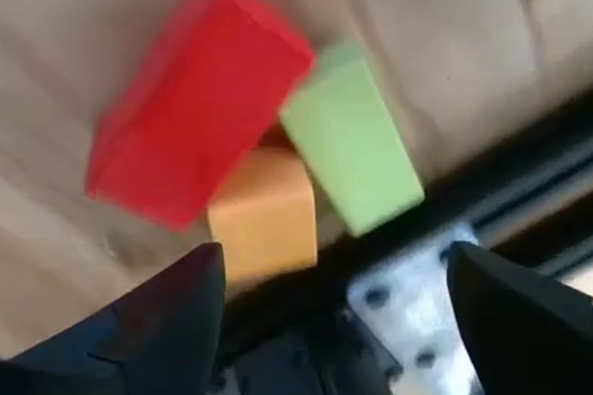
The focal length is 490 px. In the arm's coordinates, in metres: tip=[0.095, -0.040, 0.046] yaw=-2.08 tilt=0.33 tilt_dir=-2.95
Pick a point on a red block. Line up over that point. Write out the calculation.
Red block: at (200, 95)
Where the gripper would land: (297, 151)
Error right in the picture ≈ -0.027 m
Error up in the picture ≈ 0.026 m
Picture right, in the arm's axes = (cos(yaw), sin(yaw)) = (cos(-2.08), sin(-2.08)) = (-0.487, -0.873)
Picture up, in the arm's axes = (-sin(yaw), cos(yaw)) = (0.873, -0.487)
Move = error right * picture right + error up * picture up = -0.027 * (-0.487, -0.873) + 0.026 * (0.873, -0.487) = (0.036, 0.011) m
Goal = tip + move = (0.095, -0.040) + (0.036, 0.011) = (0.131, -0.029) m
Length of the move = sqrt(0.036^2 + 0.011^2) = 0.038 m
Lined up before moving (within 0.02 m)? 0.038 >= 0.02, so no
